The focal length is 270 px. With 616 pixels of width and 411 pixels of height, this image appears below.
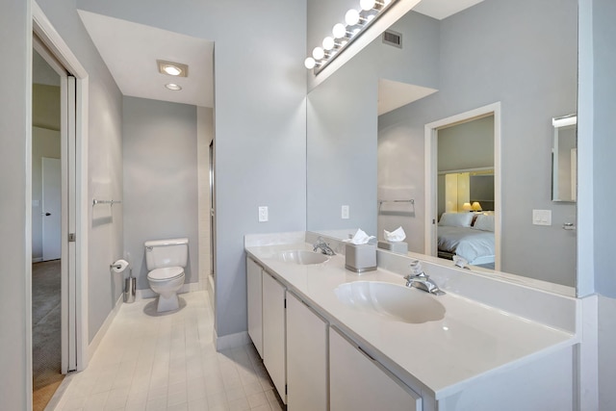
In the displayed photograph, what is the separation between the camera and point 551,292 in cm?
81

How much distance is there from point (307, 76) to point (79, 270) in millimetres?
2209

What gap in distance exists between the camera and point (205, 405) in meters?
1.52

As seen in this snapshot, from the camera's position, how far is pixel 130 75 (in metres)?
2.56

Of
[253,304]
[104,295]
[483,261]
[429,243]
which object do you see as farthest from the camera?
[104,295]

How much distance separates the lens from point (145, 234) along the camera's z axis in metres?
3.17

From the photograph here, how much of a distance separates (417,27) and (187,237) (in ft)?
10.3

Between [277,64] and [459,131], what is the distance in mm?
1649

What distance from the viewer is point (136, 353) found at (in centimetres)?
203

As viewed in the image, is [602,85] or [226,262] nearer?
[602,85]

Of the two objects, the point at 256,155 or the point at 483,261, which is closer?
the point at 483,261

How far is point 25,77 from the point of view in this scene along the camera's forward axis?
1.13m

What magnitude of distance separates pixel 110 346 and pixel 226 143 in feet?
5.97

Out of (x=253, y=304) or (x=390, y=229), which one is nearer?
(x=390, y=229)

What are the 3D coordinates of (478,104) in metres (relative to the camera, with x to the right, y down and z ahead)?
(0.65, -0.38, 1.03)

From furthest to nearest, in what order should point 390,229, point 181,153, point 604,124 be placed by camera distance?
point 181,153 > point 390,229 > point 604,124

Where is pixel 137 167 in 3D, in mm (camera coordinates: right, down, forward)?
(-1966, -432, 3125)

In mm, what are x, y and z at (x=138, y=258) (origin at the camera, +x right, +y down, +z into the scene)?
(-1963, 612, 3139)

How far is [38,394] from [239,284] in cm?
126

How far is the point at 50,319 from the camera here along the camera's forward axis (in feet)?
8.27

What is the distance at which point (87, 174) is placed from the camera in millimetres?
1879

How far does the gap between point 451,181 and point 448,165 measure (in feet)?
0.25

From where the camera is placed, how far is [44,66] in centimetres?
277
